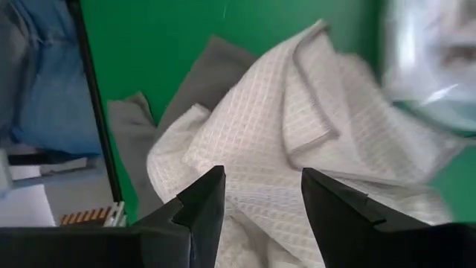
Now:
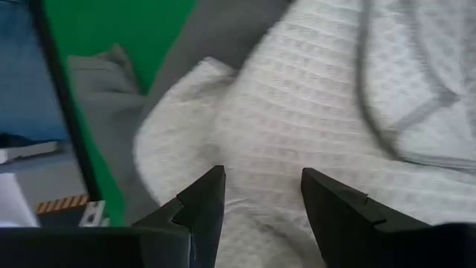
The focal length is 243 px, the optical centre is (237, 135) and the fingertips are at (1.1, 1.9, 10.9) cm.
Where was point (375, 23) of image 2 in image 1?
[287, 89]
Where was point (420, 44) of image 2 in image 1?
[316, 101]
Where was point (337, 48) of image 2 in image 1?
[268, 102]
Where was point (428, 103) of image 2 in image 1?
[321, 136]
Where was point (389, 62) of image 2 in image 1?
[296, 112]
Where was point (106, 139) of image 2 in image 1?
[128, 156]
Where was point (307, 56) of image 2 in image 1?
[250, 107]
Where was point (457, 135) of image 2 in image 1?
[343, 157]
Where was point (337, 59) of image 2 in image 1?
[268, 109]
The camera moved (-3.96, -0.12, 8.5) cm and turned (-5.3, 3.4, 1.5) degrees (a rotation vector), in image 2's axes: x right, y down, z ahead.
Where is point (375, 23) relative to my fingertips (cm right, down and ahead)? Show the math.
Match in image 1: (287, 89)
Lens distortion: small
With the camera's turn undone = (287, 89) rotated by (5.3, -3.4, -1.5) degrees = (272, 65)
Shift in x = 272 - 375 = -103 px
Pixels from centre = 272 - 237 = 35 px
Depth = (focal length * move right - pixels from centre * move ahead) / shift = (243 * (-3.96) - 35 * 8.5) / (-103) = (-962.28 - 297.5) / (-103) = -1259.78 / (-103) = 12.2 cm
Right of the camera = (x - centre x) * depth / focal length = (375 - 237) * 12.2 / 243 = 6.9 cm
Down from the camera = (y - centre y) * depth / focal length = (23 - 135) * 12.2 / 243 = -5.6 cm
From the fingertips = (right, down, depth) - fingertips = (6.9, -5.6, 12.2) - (1.1, 1.9, 10.9) = (5.8, -7.5, 1.3) cm
If I closed now, would that point be between the fingertips? no
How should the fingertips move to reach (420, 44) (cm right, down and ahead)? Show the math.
Match in image 1: (316, 101)
Lens distortion: small
With the camera's turn undone = (316, 101) rotated by (5.3, -3.4, -1.5) degrees = (300, 77)
Shift in x = 300 - 420 = -120 px
Pixels from centre = 300 - 237 = 63 px
Depth = (focal length * move right - pixels from centre * move ahead) / shift = (243 * (-3.96) - 63 * 8.5) / (-120) = (-962.28 - 535.5) / (-120) = -1497.78 / (-120) = 12.5 cm
Right of the camera = (x - centre x) * depth / focal length = (420 - 237) * 12.5 / 243 = 9.4 cm
Down from the camera = (y - centre y) * depth / focal length = (44 - 135) * 12.5 / 243 = -4.7 cm
From the fingertips = (right, down, depth) - fingertips = (9.4, -4.7, 12.5) - (1.1, 1.9, 10.9) = (8.3, -6.6, 1.6) cm
If I closed now, would that point be between the fingertips? no
